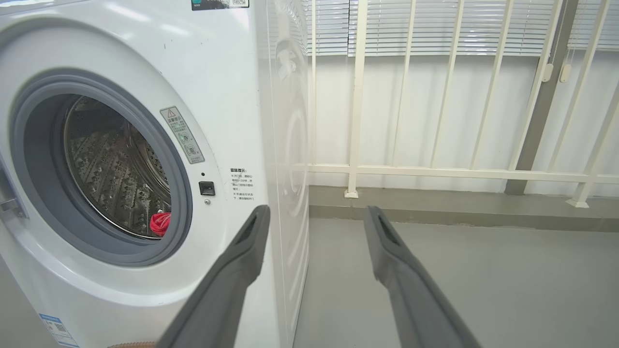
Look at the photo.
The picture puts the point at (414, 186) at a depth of 124 centimetres.
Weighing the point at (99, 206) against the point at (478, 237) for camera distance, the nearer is the point at (99, 206).
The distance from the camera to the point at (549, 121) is 99 centimetres.
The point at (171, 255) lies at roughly 39 centimetres from the camera.
